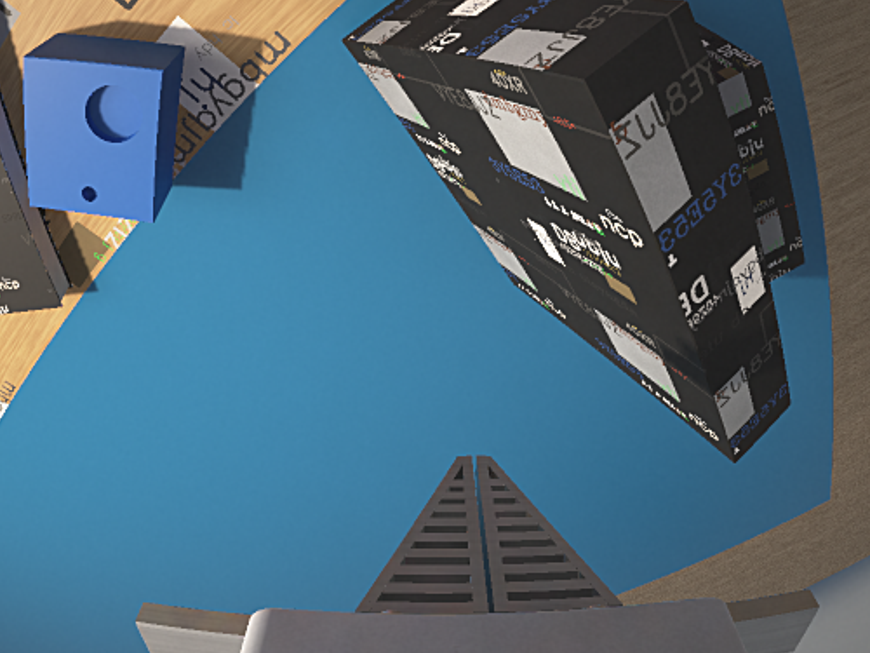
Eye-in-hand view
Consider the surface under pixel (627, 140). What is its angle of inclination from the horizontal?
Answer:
about 22°
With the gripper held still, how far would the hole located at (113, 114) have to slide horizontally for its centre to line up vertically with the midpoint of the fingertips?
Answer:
about 14.2 cm
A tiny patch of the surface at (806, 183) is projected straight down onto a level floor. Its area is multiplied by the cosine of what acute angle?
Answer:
about 0°
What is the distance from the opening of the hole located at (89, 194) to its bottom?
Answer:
about 0.5 cm
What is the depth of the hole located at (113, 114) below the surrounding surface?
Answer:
about 0.6 cm
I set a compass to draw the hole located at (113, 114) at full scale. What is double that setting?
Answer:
about 2.8 cm
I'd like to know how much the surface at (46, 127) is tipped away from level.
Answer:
about 0°
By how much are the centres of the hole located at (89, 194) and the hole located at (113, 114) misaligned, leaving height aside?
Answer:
about 4.4 cm
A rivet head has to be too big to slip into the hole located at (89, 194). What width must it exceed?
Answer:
about 0.8 cm
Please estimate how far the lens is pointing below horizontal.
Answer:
about 48°
